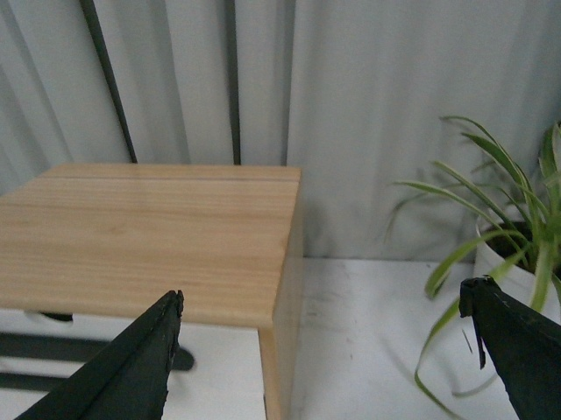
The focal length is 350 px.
lateral offset of the handle at column 53, row 346 from the gripper fingers, in cm? No need to be exact.
Answer: left by 19 cm
I need the approach-axis distance from the fingertips to the handle at column 53, row 346. Measure in cm. No need to be exact.
Answer: 11 cm
Based on the hand-eye camera, up or down to aim at the handle at column 53, row 346?
Answer: down
